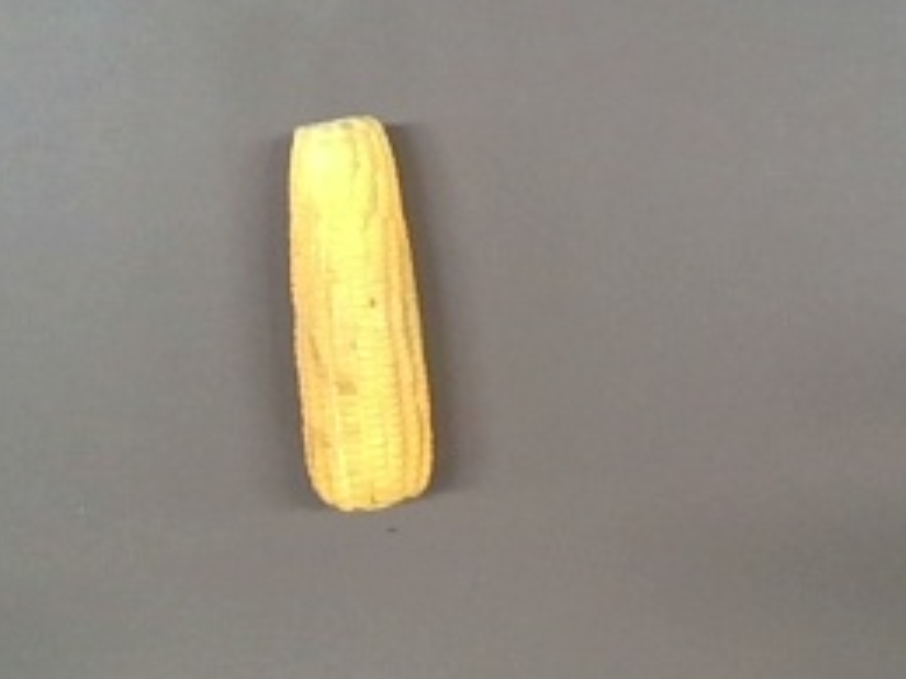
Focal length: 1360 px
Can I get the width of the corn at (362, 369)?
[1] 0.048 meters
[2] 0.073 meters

1

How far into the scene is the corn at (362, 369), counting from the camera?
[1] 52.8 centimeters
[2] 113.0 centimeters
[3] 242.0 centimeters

1

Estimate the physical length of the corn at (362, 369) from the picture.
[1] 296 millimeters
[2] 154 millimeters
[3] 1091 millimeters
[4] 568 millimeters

2

